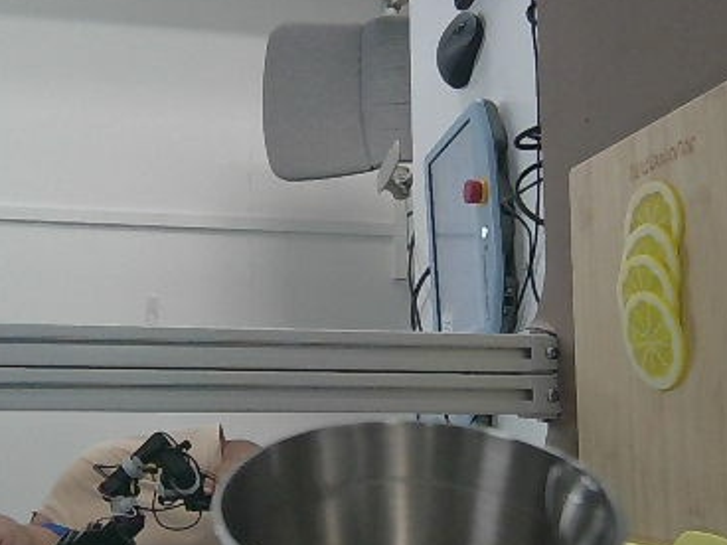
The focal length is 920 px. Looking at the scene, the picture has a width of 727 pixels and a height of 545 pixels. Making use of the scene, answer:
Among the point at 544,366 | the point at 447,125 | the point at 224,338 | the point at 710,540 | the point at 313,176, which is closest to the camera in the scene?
the point at 710,540

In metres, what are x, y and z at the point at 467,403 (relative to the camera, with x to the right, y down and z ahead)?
(0.078, 0.099, 0.693)

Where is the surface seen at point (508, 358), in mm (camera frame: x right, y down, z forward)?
(111, 66, 705)

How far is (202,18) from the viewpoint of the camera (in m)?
2.83

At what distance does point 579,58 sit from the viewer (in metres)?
0.71

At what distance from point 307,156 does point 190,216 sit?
548 millimetres

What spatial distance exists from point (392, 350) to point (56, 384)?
0.24 m

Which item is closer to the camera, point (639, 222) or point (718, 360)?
point (718, 360)

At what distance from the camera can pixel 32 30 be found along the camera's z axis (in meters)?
2.69

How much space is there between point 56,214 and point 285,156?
749mm

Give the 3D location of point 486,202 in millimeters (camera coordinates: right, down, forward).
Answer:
(144, -82, 1084)

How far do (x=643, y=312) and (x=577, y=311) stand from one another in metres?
0.11

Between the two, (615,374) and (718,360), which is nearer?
(718,360)

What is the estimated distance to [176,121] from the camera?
2739 mm

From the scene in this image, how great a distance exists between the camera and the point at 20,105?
2.63m

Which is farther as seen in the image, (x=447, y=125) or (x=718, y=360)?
(x=447, y=125)

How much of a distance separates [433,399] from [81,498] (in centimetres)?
128.0

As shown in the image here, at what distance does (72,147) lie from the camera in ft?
8.67

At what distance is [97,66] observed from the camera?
271.3 cm

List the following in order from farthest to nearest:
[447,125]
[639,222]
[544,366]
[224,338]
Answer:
1. [447,125]
2. [544,366]
3. [224,338]
4. [639,222]

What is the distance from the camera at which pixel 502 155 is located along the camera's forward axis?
3.593 ft

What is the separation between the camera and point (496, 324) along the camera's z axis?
105.8cm
